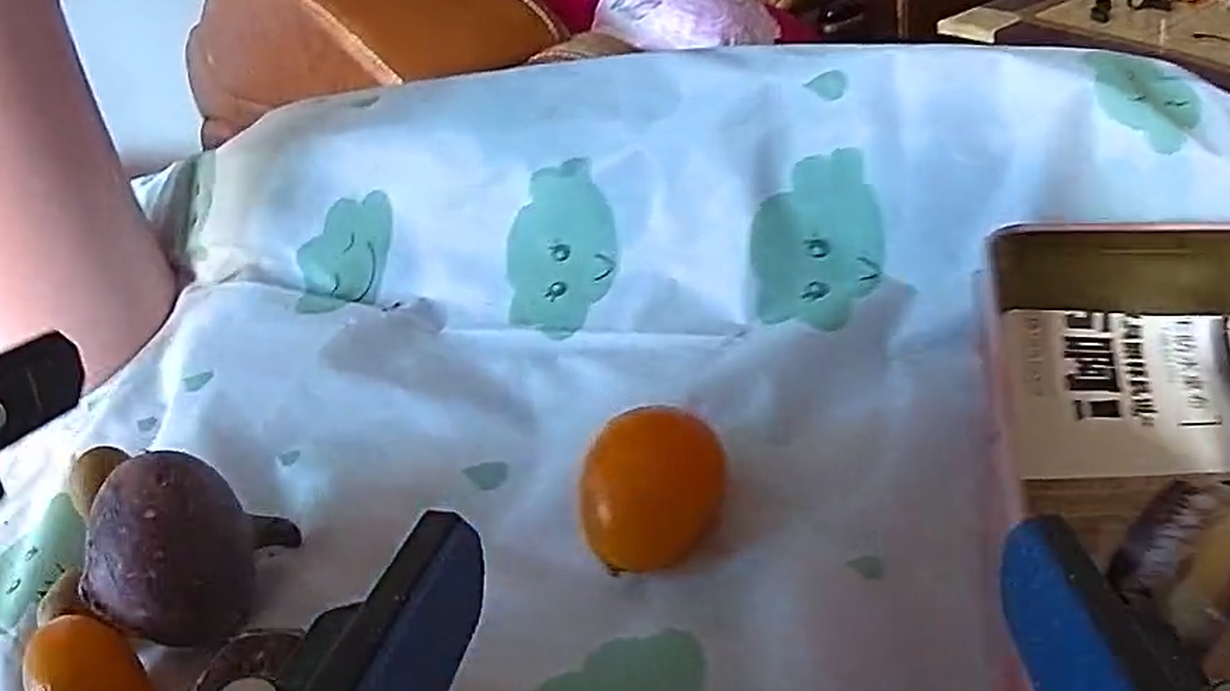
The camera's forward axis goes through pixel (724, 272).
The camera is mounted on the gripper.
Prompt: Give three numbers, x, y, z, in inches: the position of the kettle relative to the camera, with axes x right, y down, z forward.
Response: (-11.7, -1.2, 10.1)

